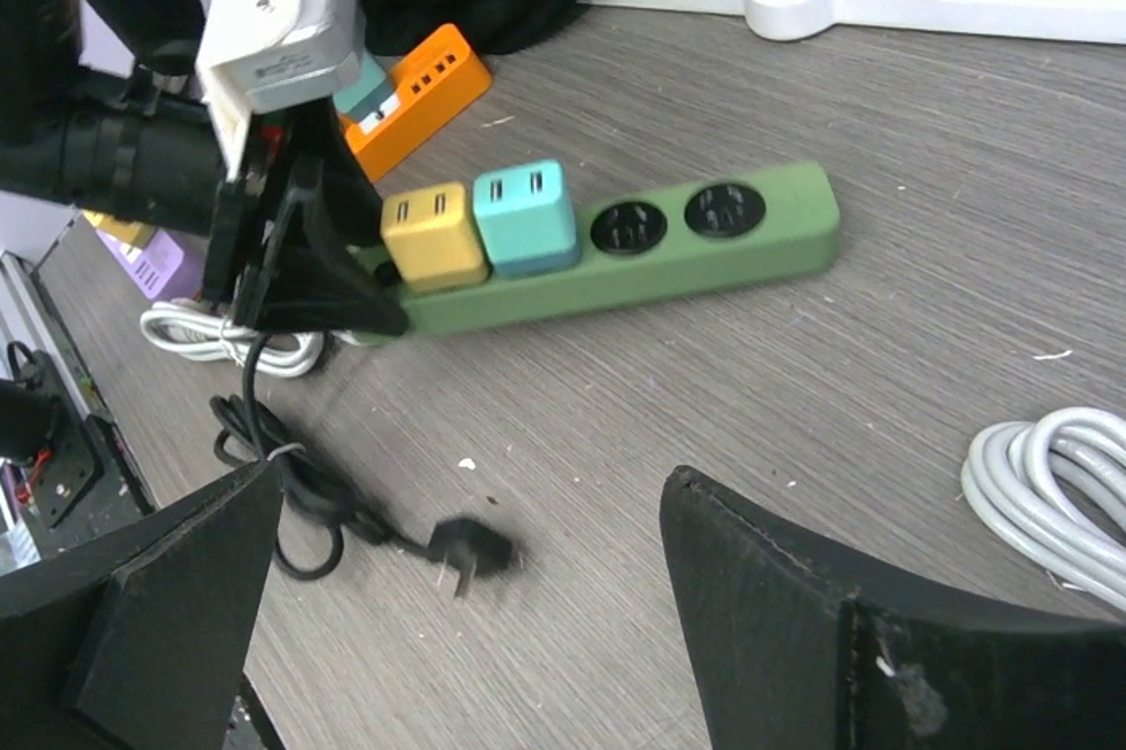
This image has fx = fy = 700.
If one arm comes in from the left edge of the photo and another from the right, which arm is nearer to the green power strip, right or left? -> right
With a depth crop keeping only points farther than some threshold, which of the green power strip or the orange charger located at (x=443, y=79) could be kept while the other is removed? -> the orange charger
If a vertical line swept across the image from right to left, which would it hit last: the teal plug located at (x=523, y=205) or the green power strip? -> the teal plug
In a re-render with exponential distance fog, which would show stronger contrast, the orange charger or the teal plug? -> the teal plug
